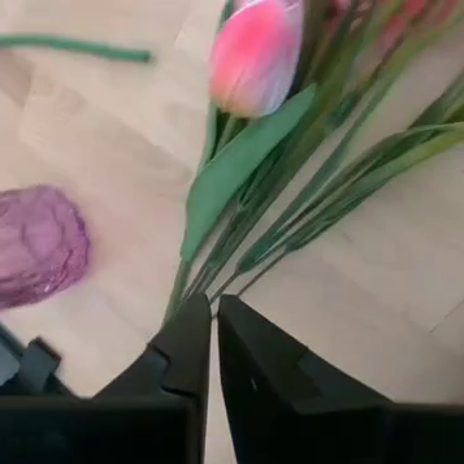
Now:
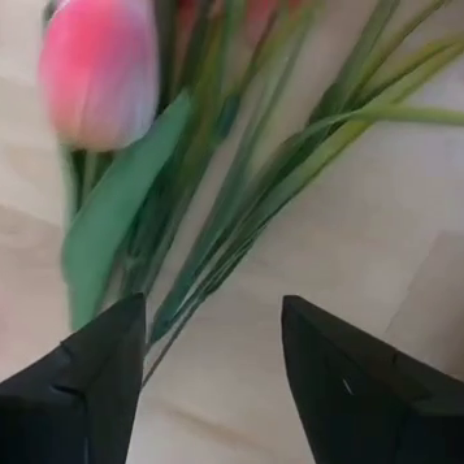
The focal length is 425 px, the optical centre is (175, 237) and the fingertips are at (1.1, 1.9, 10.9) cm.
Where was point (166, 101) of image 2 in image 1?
[298, 89]
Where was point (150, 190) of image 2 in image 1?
[268, 154]
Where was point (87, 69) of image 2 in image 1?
[246, 55]
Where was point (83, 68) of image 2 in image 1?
[243, 54]
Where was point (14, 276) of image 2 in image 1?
[150, 199]
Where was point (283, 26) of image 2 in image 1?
[408, 46]
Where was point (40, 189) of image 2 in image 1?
[187, 138]
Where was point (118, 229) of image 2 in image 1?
[237, 180]
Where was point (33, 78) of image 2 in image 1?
[205, 56]
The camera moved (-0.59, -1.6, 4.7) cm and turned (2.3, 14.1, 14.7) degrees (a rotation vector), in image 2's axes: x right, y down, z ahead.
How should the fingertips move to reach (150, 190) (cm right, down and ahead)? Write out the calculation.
Same point in image 1: (268, 154)
Lens distortion: small
Without the rotation = (268, 154) rotated by (-2.3, -14.1, -14.7) degrees = (142, 166)
Parallax in y = 166 - 190 = -24 px
Pixels from centre = 166 - 237 = -71 px
Depth = (focal length · move down - pixels from centre · move ahead) / parallax = (425 · (-1.6) - (-71) · 4.7) / (-24) = (-680 - (-333.7)) / (-24) = -346.3 / (-24) = 14.4 cm
Right of the camera = (x - centre x) · depth / focal length = (150 - 175) · 14.4 / 425 = -0.8 cm
Down from the camera = (y - centre y) · depth / focal length = (190 - 237) · 14.4 / 425 = -1.6 cm
Offset = (right, down, depth) - fingertips = (-0.8, -1.6, 14.4) - (1.1, 1.9, 10.9) = (-1.9, -3.5, 3.5) cm
Between the fingers? no
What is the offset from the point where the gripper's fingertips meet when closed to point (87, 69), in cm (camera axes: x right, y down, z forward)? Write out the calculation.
Same point in image 1: (246, 55)
Lens distortion: small
Without the rotation = (246, 55) rotated by (-2.3, -14.1, -14.7) degrees = (96, 76)
Parallax in x = 96 - 87 = 9 px, too small to triangulate
Depth ≈ 9.4 cm
Right of the camera = (x - centre x) · depth / focal length = (87 - 175) · 9.4 / 425 = -1.9 cm
Down from the camera = (y - centre y) · depth / focal length = (69 - 237) · 9.4 / 425 = -3.7 cm
Offset = (right, down, depth) - fingertips = (-1.9, -3.7, 9.4) - (1.1, 1.9, 10.9) = (-3.0, -5.6, -1.5) cm
Between the fingers? no
